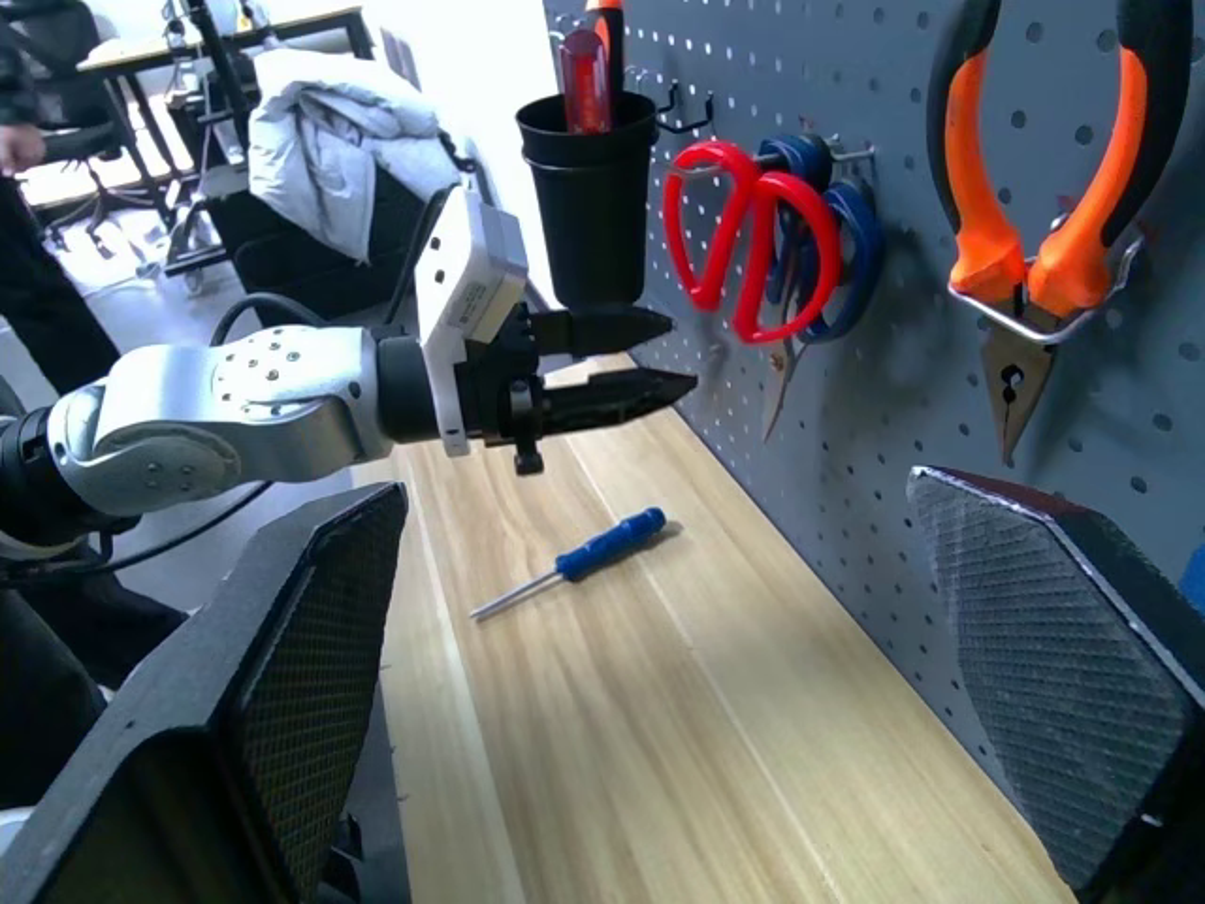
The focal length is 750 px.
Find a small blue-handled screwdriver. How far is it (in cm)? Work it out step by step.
Location: (633, 532)
Edges: (477, 618), (663, 516)
Size in pixels = sqrt((663 - 477)**2 + (618 - 516)**2) = 212 px
Physical size ~ 15.0 cm
Depth = focal length * physical size / size in pixels = 750 * 15.0 / 212 = 53.1 cm
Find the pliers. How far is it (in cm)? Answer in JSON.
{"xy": [1044, 290], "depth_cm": 20.7}
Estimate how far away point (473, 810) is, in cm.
40.3
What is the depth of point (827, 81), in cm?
30.5
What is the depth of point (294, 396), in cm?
31.4
